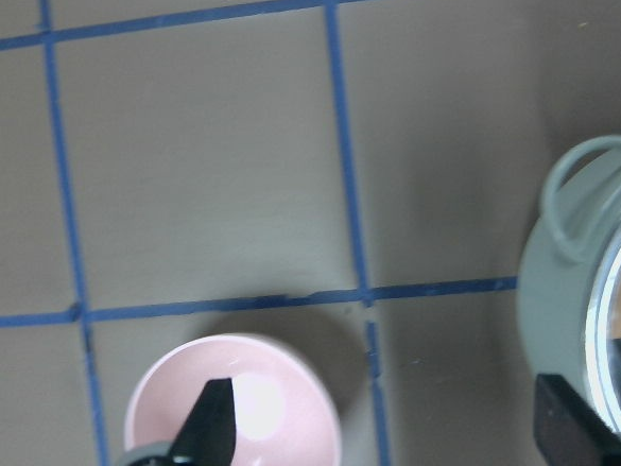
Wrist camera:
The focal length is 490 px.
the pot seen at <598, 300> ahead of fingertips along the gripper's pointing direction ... 0.114 metres
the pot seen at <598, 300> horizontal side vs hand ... right
